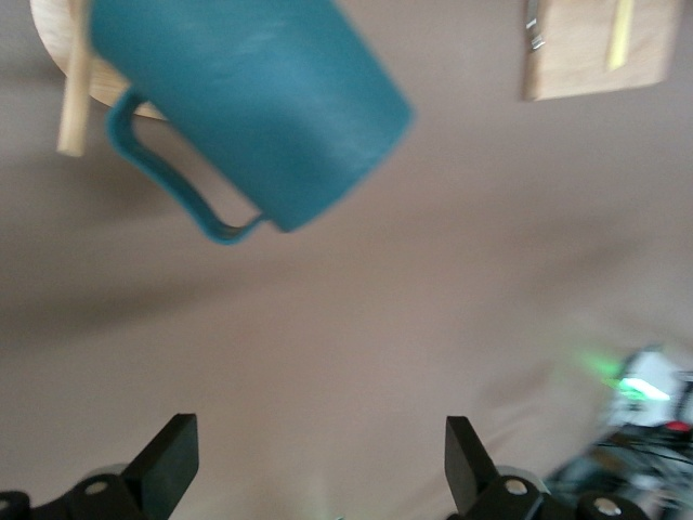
Need the left-right offset of the cup at (271, 86) wrt the fingertips. Give it in cm. Reply in plain English.
In the left-right direction, the cup at (271, 86) is displaced from the claw by 2.2 cm left.
How far does the arm still need to advance before the fingertips are even with the cup at (271, 86) (cm)? Reply in plain English.
Looking down the gripper's axis, the fingertips are behind the cup at (271, 86) by 2.0 cm.
